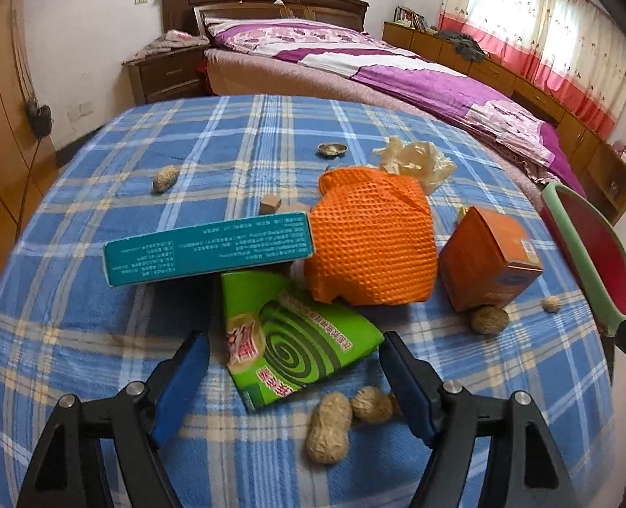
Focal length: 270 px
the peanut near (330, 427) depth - 3.5 inches
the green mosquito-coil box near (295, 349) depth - 4.3 inches
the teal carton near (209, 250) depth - 3.8 inches
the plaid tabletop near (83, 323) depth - 4.2 inches
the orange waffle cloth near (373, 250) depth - 4.6 inches
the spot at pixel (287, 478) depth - 3.2 inches
